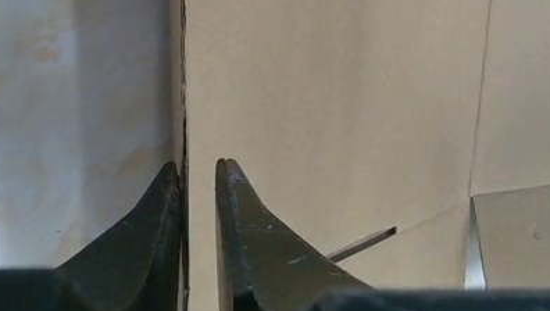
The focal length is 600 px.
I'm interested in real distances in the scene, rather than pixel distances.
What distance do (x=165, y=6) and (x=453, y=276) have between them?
0.226m

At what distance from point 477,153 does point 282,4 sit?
15.6cm

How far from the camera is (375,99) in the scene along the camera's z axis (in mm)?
253

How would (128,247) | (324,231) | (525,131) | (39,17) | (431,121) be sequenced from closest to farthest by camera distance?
(128,247) → (39,17) → (324,231) → (431,121) → (525,131)

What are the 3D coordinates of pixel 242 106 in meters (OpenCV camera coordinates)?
(-0.012, -0.017, 0.207)

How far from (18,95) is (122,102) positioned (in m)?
0.033

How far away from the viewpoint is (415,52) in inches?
10.34

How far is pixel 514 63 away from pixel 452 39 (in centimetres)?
5.8

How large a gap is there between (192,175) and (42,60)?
0.065 metres

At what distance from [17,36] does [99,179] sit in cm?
5.2

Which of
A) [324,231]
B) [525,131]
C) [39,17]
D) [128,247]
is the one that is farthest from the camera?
[525,131]

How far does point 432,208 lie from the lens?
11.98 inches

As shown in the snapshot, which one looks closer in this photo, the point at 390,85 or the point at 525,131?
the point at 390,85

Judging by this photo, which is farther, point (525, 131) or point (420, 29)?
point (525, 131)

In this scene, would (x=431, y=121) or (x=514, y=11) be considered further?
(x=514, y=11)

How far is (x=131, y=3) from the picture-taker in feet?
0.566

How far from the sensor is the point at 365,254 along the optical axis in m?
0.279

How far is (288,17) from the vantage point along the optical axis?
0.210m

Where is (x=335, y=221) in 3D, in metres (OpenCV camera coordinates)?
(0.024, 0.027, 0.257)

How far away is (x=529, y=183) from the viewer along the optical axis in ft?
1.191

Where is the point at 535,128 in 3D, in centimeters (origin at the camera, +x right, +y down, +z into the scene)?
(14.2, -1.6, 35.0)

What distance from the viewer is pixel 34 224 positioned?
0.173 meters

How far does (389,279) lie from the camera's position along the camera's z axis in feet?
0.972
